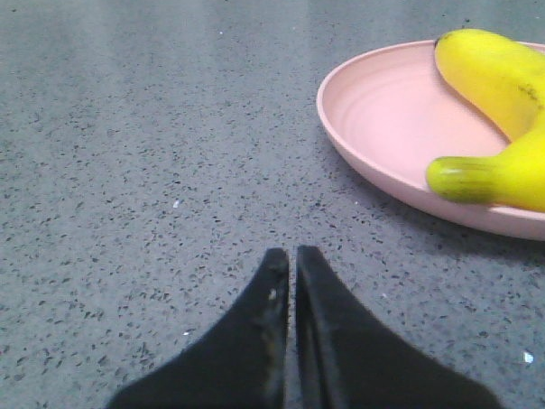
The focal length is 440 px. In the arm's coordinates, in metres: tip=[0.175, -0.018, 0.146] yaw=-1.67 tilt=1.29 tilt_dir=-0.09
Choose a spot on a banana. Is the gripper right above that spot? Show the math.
Banana: at (516, 84)
Where the gripper would land: (282, 385)
Error right in the picture ≈ 0.118 m
Error up in the picture ≈ 0.141 m
Picture right, in the arm's axes = (cos(yaw), sin(yaw)) = (cos(-1.67), sin(-1.67)) = (-0.099, -0.995)
Picture up, in the arm's axes = (-sin(yaw), cos(yaw)) = (0.995, -0.099)
Move = error right * picture right + error up * picture up = 0.118 * (-0.099, -0.995) + 0.141 * (0.995, -0.099) = (0.129, -0.131) m
Goal = tip + move = (0.175, -0.018) + (0.129, -0.131) = (0.304, -0.149) m
Length of the move = sqrt(0.129^2 + (-0.131)^2) = 0.184 m
Lined up (within 0.02 m)? 0.184 >= 0.02, so no
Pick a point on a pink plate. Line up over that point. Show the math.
Pink plate: at (392, 117)
Where the gripper would land: (282, 385)
Error right in the picture ≈ 0.066 m
Error up in the picture ≈ 0.173 m
Picture right, in the arm's axes = (cos(yaw), sin(yaw)) = (cos(-1.67), sin(-1.67)) = (-0.099, -0.995)
Picture up, in the arm's axes = (-sin(yaw), cos(yaw)) = (0.995, -0.099)
Move = error right * picture right + error up * picture up = 0.066 * (-0.099, -0.995) + 0.173 * (0.995, -0.099) = (0.166, -0.083) m
Goal = tip + move = (0.175, -0.018) + (0.166, -0.083) = (0.341, -0.101) m
Length of the move = sqrt(0.166^2 + (-0.083)^2) = 0.186 m
Lined up already (within 0.02 m)? 0.186 >= 0.02, so no
